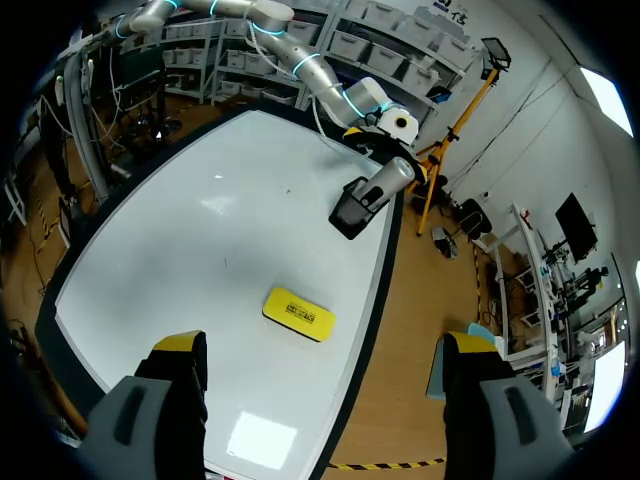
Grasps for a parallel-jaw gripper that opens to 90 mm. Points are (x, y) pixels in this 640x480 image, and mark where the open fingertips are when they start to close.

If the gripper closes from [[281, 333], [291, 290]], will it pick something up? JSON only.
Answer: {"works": true}

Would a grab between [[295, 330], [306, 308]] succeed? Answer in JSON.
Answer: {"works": false, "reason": "too_narrow"}

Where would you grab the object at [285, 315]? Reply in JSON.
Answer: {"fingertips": [[288, 337], [306, 298]]}

